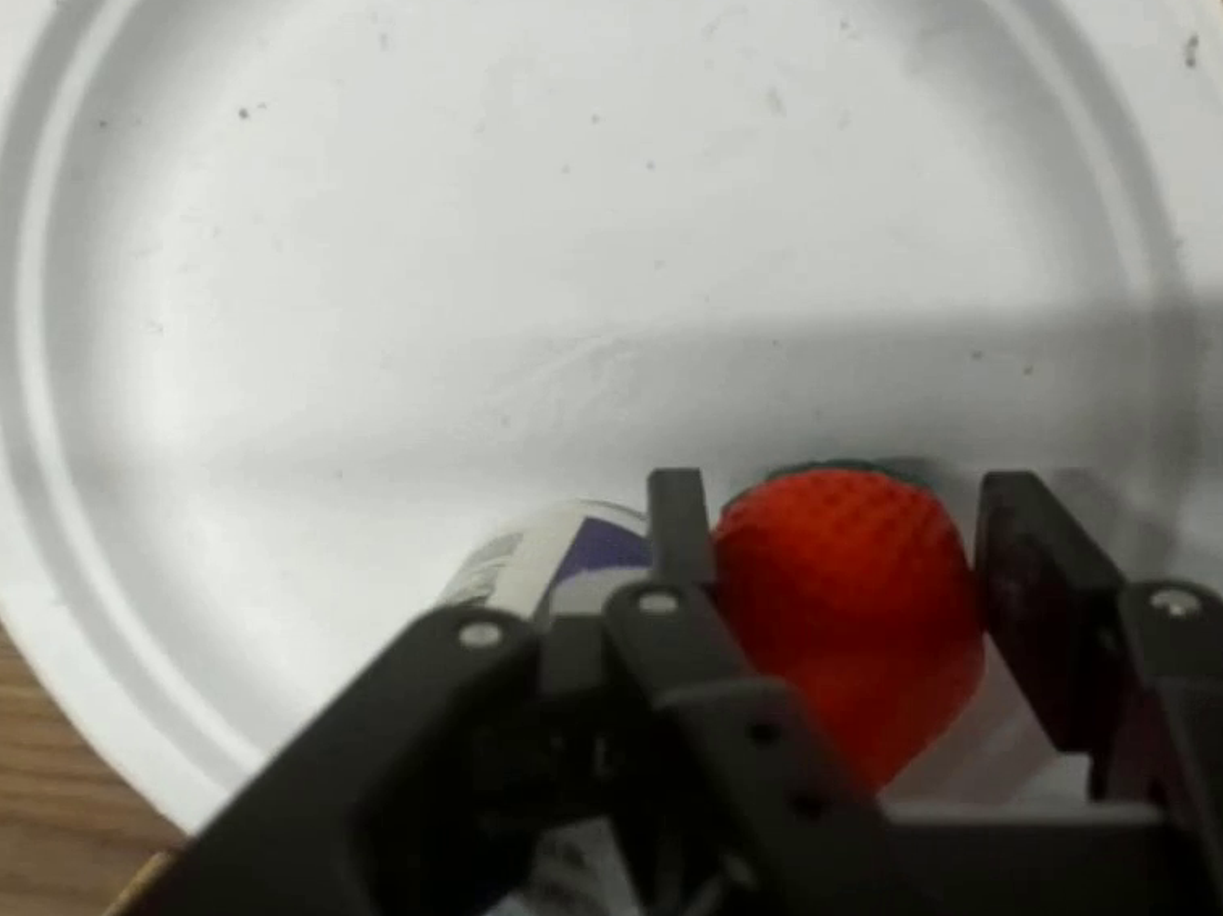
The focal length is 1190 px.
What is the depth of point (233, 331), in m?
0.206
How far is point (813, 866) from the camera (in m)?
0.080
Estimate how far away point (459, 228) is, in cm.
19.4
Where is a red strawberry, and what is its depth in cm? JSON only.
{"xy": [852, 603], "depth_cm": 15.6}
